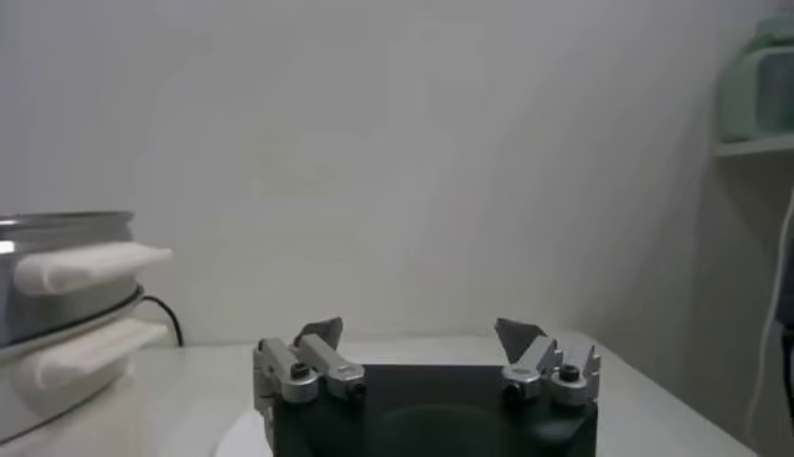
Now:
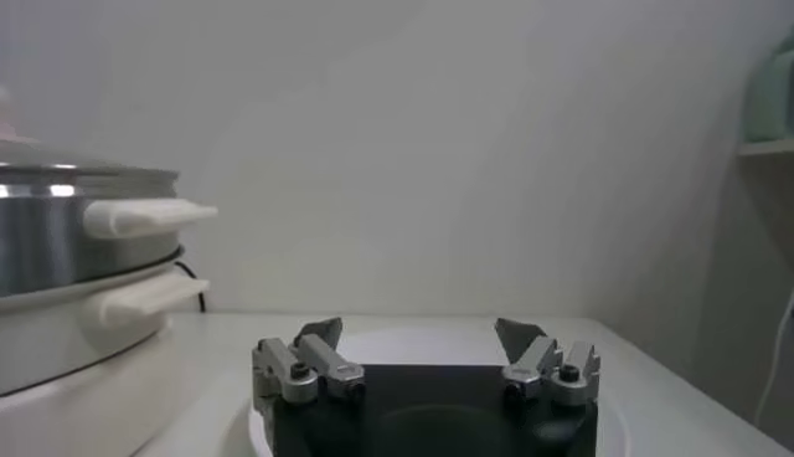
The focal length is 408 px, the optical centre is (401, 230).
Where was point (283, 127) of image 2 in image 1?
[253, 152]
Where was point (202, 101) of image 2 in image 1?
[170, 130]
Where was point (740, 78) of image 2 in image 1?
[710, 80]
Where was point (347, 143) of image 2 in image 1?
[320, 165]
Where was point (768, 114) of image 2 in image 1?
[740, 115]
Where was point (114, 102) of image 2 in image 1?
[79, 136]
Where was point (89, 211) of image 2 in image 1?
[20, 269]
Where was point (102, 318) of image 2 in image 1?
[38, 381]
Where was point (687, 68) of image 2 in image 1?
[658, 73]
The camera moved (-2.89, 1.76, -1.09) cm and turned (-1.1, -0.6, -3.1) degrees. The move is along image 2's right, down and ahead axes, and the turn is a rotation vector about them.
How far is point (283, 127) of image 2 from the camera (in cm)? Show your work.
Match in image 1: (253, 152)
Lens distortion: small
Corrected for the turn = (253, 152) rotated by (1.1, 0.6, 3.1) degrees = (262, 136)
Parallax in x = 262 - 283 = -21 px
Pixels from centre = 262 - 401 = -139 px
Depth = (focal length * move right - pixels from centre * move ahead) / parallax = (408 * (-2.89) - (-139) * (-1.09)) / (-21) = (-1179.12 - 151.51) / (-21) = -1330.63 / (-21) = 63.4 cm
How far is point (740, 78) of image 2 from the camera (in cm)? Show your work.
Match in image 1: (710, 80)
Lens distortion: small
Corrected for the turn = (710, 80) rotated by (1.1, 0.6, 3.1) degrees = (727, 87)
Parallax in x = 727 - 740 = -13 px
Pixels from centre = 727 - 401 = 326 px
Depth = (focal length * move right - pixels from centre * move ahead) / parallax = (408 * (-2.89) - 326 * (-1.09)) / (-13) = (-1179.12 - (-355.34)) / (-13) = -823.78 / (-13) = 63.4 cm
